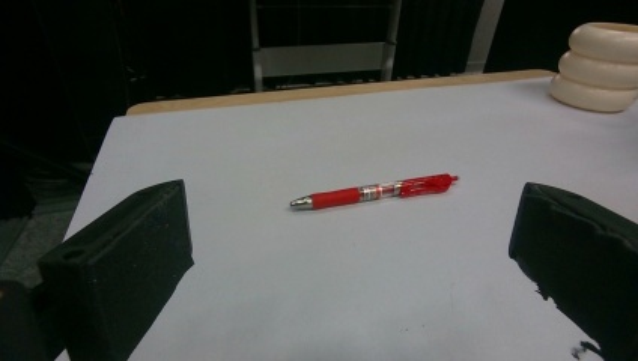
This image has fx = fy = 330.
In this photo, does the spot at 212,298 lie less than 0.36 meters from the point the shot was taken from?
yes

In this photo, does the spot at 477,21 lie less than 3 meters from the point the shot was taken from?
yes

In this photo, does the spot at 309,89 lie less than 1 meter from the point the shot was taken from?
yes

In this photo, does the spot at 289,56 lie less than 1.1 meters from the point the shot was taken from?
no

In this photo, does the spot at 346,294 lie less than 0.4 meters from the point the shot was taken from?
yes

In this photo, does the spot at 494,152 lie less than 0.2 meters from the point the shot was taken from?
no

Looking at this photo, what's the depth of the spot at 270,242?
0.226 meters

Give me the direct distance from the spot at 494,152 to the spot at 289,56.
1.615 meters

